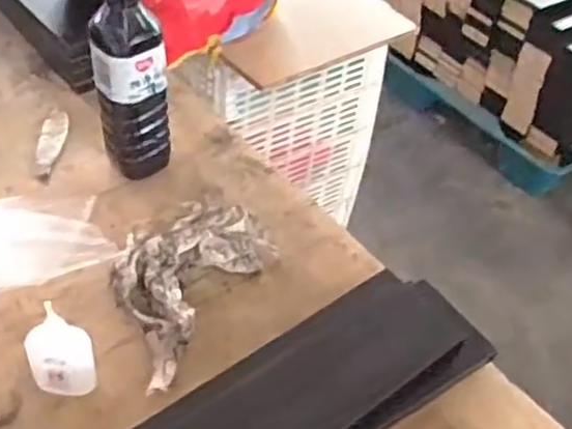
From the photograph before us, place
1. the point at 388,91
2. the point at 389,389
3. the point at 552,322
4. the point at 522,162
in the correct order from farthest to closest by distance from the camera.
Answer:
the point at 388,91 → the point at 522,162 → the point at 552,322 → the point at 389,389

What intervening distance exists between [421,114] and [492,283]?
70.2 cm

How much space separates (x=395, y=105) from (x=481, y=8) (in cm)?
40.1

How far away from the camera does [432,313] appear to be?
0.597 metres

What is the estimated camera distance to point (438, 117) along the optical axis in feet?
6.769

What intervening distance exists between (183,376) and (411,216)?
3.870 feet

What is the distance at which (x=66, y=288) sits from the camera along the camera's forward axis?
0.622 meters

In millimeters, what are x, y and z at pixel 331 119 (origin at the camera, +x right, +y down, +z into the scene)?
(86, -182, 1387)

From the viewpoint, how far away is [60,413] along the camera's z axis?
538mm

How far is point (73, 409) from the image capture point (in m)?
0.541

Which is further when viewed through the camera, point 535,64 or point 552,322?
point 535,64

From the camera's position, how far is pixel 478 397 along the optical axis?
581 mm

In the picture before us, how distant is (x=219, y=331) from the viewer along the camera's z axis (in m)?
0.600

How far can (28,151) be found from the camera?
737mm

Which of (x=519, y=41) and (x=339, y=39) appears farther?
(x=519, y=41)

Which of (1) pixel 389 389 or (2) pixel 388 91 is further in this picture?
(2) pixel 388 91

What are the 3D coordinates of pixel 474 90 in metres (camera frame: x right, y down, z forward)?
(0.497, -0.327, 1.924)

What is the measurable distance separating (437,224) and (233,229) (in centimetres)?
111.1

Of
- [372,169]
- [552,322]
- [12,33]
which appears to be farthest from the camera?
[372,169]

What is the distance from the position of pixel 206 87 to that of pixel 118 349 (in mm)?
697

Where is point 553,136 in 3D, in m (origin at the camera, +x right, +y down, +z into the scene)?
(0.668, -0.195, 1.824)

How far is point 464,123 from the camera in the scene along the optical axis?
1992 millimetres

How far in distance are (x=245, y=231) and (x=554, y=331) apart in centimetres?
108.7
